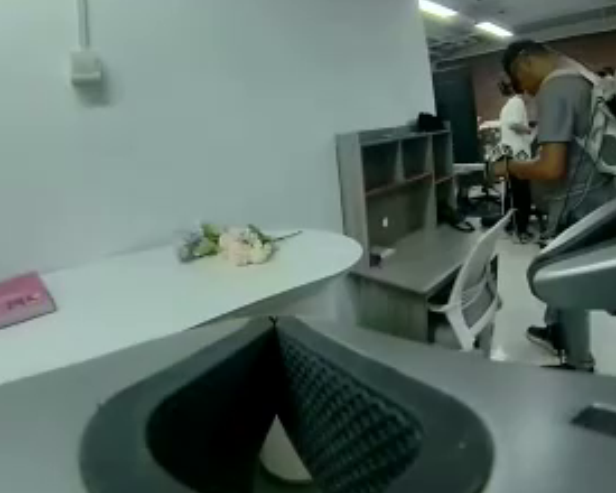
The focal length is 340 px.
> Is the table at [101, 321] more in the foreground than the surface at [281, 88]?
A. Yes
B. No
A.
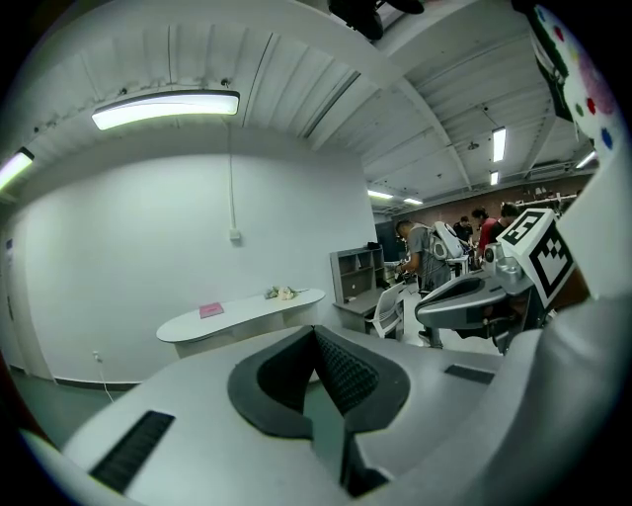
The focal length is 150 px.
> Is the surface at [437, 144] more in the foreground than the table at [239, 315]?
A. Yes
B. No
B.
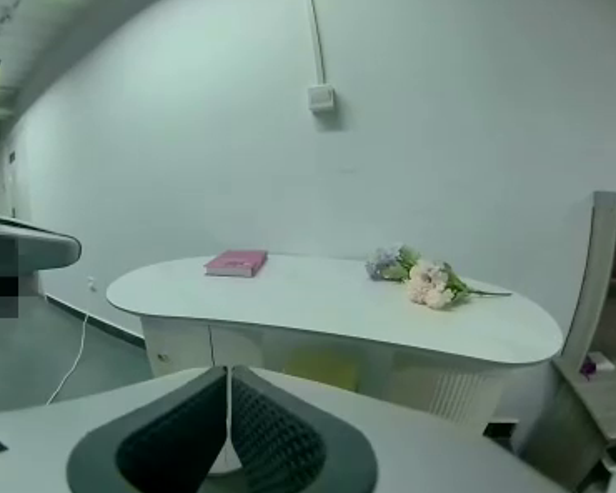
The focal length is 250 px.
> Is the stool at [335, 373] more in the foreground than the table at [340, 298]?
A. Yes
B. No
B.
